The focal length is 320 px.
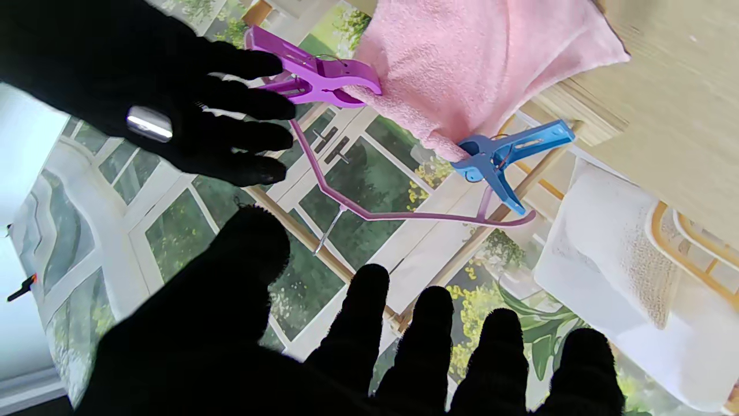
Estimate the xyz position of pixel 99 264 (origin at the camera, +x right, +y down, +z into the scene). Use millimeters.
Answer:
(-707, 139, 792)

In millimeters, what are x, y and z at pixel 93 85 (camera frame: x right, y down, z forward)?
(-148, -65, 162)

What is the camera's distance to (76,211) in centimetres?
86.8

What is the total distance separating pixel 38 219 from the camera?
0.904 metres

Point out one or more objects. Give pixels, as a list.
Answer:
- blue peg (500, 160)

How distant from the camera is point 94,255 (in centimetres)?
80.5

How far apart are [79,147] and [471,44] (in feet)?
3.789

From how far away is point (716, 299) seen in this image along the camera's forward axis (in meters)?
0.437

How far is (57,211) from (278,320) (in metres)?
0.792

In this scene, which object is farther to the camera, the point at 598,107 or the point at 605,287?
the point at 605,287

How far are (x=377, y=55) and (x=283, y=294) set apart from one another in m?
0.488

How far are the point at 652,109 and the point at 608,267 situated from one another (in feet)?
1.009

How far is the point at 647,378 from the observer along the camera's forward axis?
454 mm

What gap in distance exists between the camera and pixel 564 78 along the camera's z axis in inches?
12.92

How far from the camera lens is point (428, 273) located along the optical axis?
587 mm

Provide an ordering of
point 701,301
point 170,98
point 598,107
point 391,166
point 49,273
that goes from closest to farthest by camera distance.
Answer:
point 170,98, point 598,107, point 701,301, point 391,166, point 49,273

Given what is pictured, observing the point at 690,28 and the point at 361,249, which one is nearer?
the point at 690,28

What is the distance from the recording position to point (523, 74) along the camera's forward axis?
0.361 m
